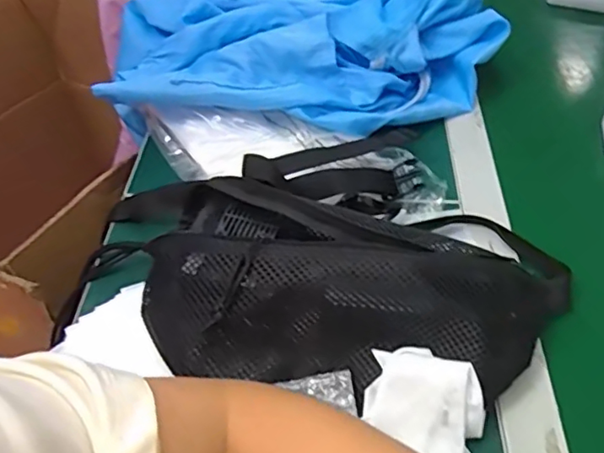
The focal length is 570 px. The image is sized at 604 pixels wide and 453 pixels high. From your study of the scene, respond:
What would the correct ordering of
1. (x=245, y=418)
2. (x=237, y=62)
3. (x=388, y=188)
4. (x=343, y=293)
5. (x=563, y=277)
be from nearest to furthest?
(x=245, y=418) → (x=343, y=293) → (x=563, y=277) → (x=388, y=188) → (x=237, y=62)

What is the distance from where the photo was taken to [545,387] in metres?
0.39

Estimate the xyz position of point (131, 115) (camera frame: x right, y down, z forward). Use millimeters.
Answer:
(-182, -121, 628)

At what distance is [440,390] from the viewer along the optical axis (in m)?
0.36

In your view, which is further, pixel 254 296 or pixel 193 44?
pixel 193 44

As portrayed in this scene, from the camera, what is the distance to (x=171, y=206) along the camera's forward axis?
1.594 ft

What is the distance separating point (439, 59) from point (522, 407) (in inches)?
14.64

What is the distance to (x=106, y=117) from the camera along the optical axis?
1.19 metres

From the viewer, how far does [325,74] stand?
543 mm

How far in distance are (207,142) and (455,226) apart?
0.24m

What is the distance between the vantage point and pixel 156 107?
0.54 m

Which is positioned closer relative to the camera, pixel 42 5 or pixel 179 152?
pixel 179 152

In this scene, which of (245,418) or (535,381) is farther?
(535,381)

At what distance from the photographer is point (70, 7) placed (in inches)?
39.15

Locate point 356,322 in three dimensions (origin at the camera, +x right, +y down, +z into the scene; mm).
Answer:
(38, 63, 388)

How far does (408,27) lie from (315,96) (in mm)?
125

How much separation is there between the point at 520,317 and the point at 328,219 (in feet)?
0.48

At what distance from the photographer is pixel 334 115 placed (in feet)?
1.70

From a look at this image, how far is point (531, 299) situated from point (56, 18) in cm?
97.6

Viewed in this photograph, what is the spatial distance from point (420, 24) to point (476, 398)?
38.4 cm

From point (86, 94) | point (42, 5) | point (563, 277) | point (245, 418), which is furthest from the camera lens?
point (86, 94)

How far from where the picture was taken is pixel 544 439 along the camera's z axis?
0.37 m

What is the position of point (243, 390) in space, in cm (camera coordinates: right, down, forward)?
(-3.1, 8.9, 33.0)
